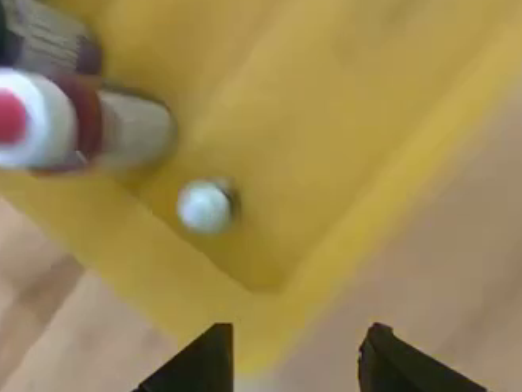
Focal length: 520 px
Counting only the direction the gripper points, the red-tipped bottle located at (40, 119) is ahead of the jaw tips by 5.5 centimeters.
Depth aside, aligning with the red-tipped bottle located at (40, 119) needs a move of 7.3 centimeters to the left and 4.4 centimeters up.
